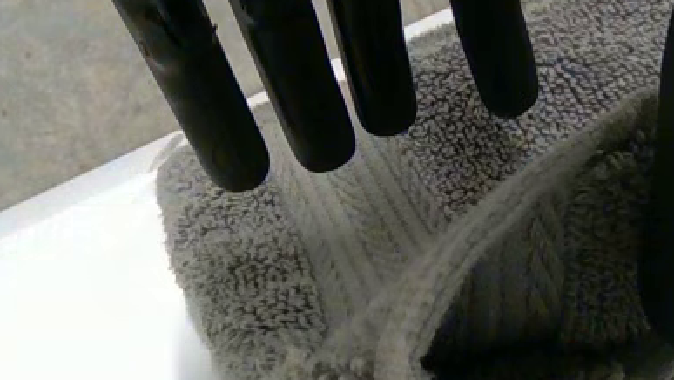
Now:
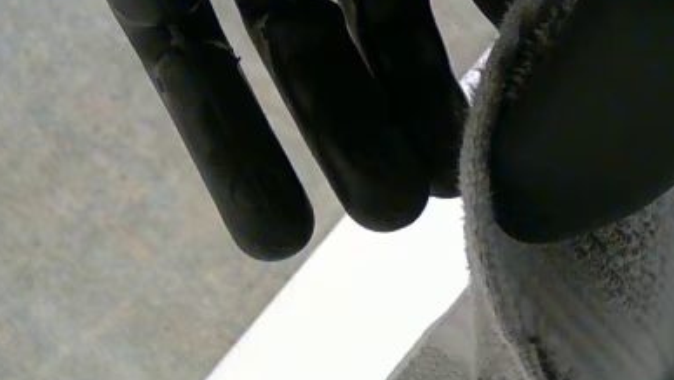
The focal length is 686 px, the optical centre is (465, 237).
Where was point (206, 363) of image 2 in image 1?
[38, 179]
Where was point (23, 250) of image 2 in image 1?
out of view
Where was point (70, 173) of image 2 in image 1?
out of view
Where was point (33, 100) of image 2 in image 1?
out of view
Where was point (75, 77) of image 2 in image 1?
out of view
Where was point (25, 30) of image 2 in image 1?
out of view
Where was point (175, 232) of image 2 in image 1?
out of view
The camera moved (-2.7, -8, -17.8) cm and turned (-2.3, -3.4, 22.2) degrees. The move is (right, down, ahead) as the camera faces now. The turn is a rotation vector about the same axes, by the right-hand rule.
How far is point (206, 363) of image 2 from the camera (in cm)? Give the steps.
Match in image 1: (38, 179)
Lens distortion: small
Without the rotation = (38, 179) rotated by (2.3, 3.4, -22.2) degrees = (96, 307)
Disparity in x = 96 - 206 = -110 px
Pixels from centre = 96 - 465 = -369 px
Depth = (focal length * move right - pixels from centre * move ahead) / disparity = (686 * (-2.7) - (-369) * (-17.8)) / (-110) = (-1852.2 - 6568.2) / (-110) = -8420.4 / (-110) = 76.5 cm
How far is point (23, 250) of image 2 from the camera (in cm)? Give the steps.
Match in image 1: out of view, so can't triangulate
Depth ≈ 66.7 cm
